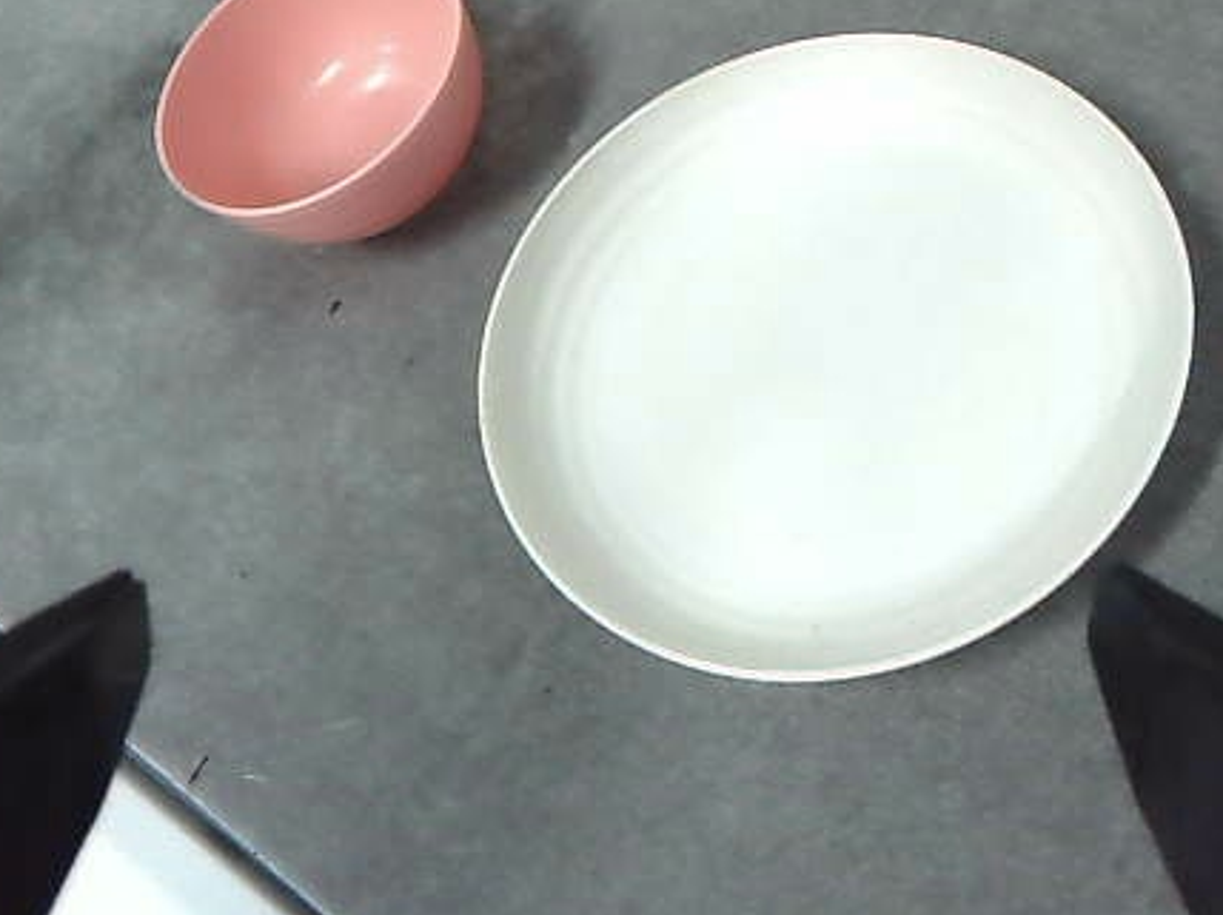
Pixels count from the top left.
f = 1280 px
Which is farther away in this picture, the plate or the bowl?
The bowl
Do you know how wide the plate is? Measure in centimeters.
19.8 centimeters
